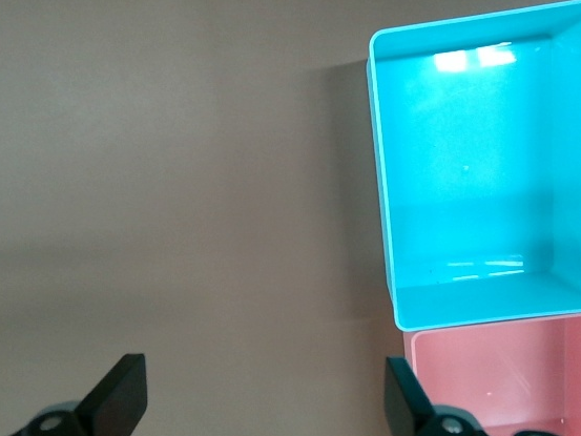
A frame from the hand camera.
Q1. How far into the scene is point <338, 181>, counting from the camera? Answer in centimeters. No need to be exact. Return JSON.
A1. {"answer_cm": 52}

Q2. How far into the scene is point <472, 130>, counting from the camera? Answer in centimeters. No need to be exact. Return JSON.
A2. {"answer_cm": 50}

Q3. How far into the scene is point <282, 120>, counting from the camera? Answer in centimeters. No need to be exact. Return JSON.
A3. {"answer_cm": 50}

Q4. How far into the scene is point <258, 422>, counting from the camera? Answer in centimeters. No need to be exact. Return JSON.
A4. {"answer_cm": 60}

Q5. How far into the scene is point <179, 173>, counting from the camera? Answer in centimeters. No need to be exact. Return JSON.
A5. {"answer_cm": 52}

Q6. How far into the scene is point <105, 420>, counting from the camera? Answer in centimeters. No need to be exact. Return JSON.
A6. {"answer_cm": 12}

